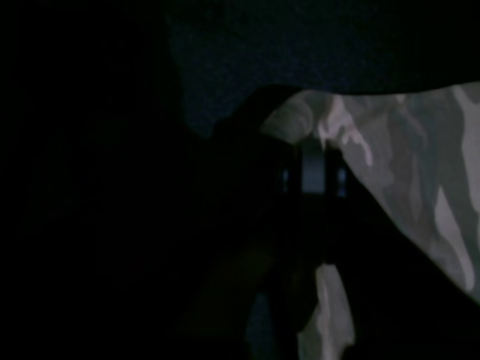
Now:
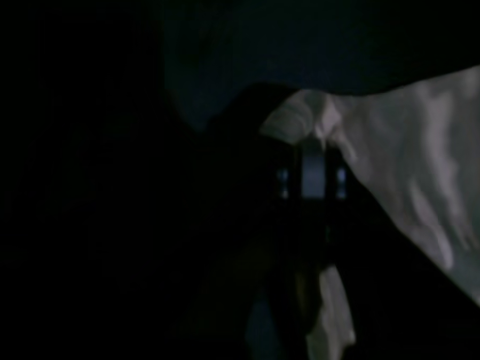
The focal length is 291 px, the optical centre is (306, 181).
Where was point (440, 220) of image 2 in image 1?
[466, 228]
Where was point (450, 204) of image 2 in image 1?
[478, 211]
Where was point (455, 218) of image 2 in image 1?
out of view
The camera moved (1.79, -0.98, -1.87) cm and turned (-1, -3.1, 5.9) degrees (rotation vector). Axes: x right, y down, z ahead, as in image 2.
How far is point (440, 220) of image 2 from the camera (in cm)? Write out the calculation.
Same point in image 1: (466, 228)
Lens distortion: small
Without the rotation = (466, 228) rotated by (1, 3.1, -5.9) degrees = (491, 206)
Disparity in x = 491 - 440 = 51 px
Pixels from centre = 491 - 306 = 185 px
Depth = (focal length × move right - pixels from centre × move ahead) / disparity = (291 × 1.79 - 185 × (-1.87)) / 51 = (520.89 - (-345.95)) / 51 = 866.84 / 51 = 17.0 cm
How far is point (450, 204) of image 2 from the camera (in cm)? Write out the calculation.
Same point in image 1: (478, 211)
Lens distortion: small
Without the rotation = (478, 211) rotated by (1, 3.1, -5.9) degrees = (502, 188)
Disparity in x = 502 - 450 = 52 px
Pixels from centre = 502 - 306 = 196 px
Depth = (focal length × move right - pixels from centre × move ahead) / disparity = (291 × 1.79 - 196 × (-1.87)) / 52 = (520.89 - (-366.52)) / 52 = 887.41 / 52 = 17.1 cm
